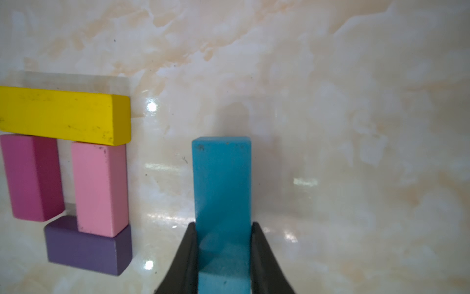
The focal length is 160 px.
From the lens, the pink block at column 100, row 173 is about 10.6 centimeters away.
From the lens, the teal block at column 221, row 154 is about 8.1 centimeters away.
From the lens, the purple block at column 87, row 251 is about 11.7 centimeters away.
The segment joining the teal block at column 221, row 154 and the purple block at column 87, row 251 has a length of 12.4 centimeters.
